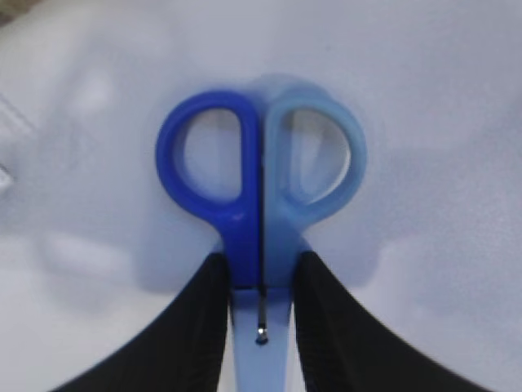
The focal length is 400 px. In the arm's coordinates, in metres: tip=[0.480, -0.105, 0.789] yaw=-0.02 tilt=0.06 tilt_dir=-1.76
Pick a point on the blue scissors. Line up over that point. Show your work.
Blue scissors: at (259, 192)
Going straight down, the gripper lands at: (258, 264)
Offset right in the picture ≈ 0.000 m
Offset up in the picture ≈ 0.027 m
Picture right, in the arm's axes = (cos(yaw), sin(yaw)) = (cos(-0.02), sin(-0.02)) = (1.000, -0.020)
Picture up, in the arm's axes = (-sin(yaw), cos(yaw)) = (0.020, 1.000)
Move = offset right * picture right + offset up * picture up = 0.000 * (1.000, -0.020) + 0.027 * (0.020, 1.000) = (0.001, 0.027) m
Goal = tip + move = (0.480, -0.105) + (0.001, 0.027) = (0.481, -0.078) m
Length of the move = sqrt(0.001^2 + 0.027^2) = 0.027 m
Lined up before moving (within 0.02 m)? 0.027 >= 0.02, so no
